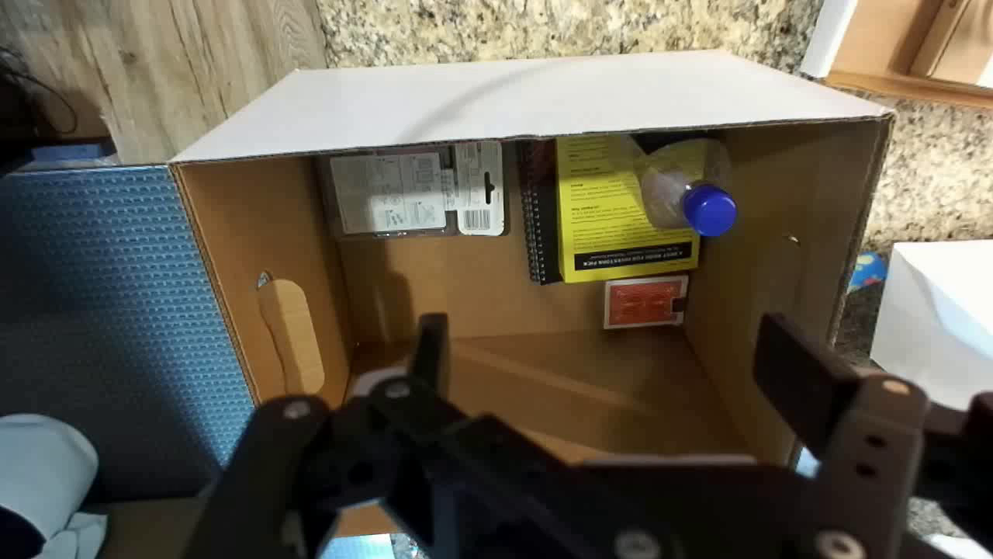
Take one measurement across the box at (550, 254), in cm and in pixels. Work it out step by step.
Physical size ~ 38.8 cm
Edge pixels: (201, 251), (853, 258)
Apparent size = sqrt((853 - 201)**2 + (258 - 251)**2) = 652 px
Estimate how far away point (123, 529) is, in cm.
164.2
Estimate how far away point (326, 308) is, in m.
0.54
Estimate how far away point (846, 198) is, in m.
0.34
